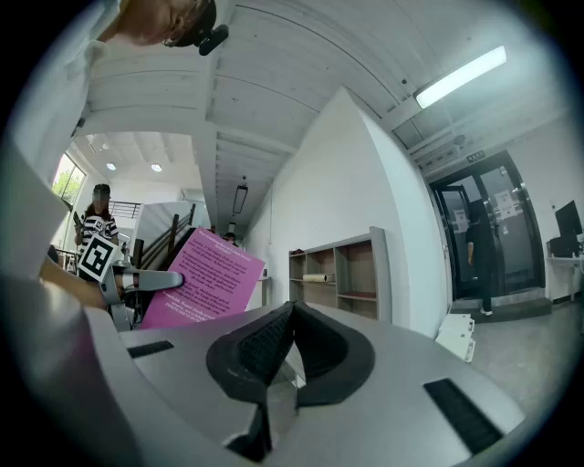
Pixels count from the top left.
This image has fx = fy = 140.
Which of point [268, 233] or point [289, 161] is the shorter distance from the camera?
point [289, 161]
Give me the range from the camera to point [195, 141]. (in m) No need to be exact. Just the number.
1.5
How far is point [268, 233] away from point [303, 231], in m? No need to be exact. Just the number.
1.2
Find out if point [232, 124] is farther than 0.81 metres from the camera
Answer yes or no.
yes
Range to point [201, 129], in m? No need to be exact. Just the number.
1.3
